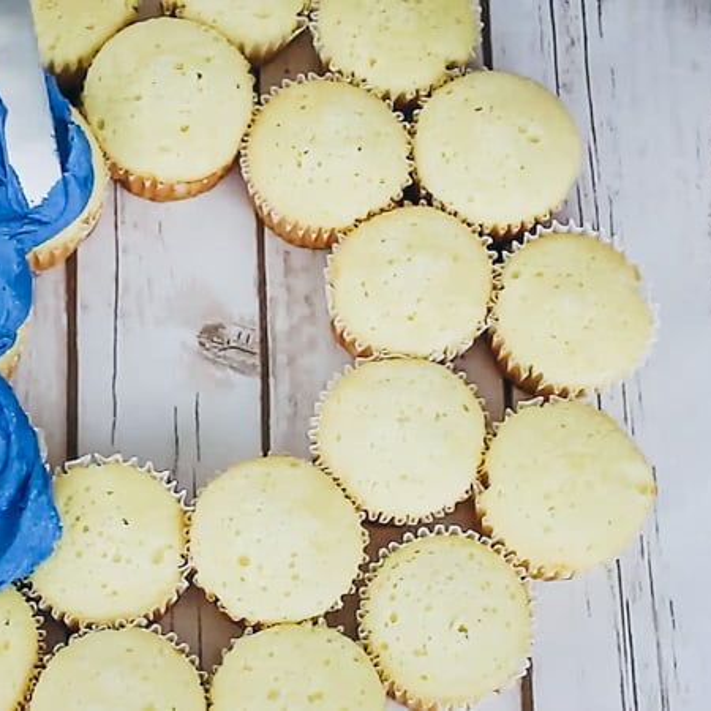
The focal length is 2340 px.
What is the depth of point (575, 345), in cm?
92.4
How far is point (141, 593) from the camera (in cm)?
89.9
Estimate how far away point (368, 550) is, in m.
0.932
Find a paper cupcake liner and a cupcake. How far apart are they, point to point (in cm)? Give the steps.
Paper cupcake liner: pixel (349, 493), depth ≈ 91.7 cm
Cupcake: pixel (564, 489), depth ≈ 89.9 cm
Difference across the image ≈ 8.1 cm
Depth difference = 91.7 − 89.9 = 1.8 cm
Total distance = √(difference across the image² + depth difference²) = √(8.1² + 1.8²) = 8.3 cm
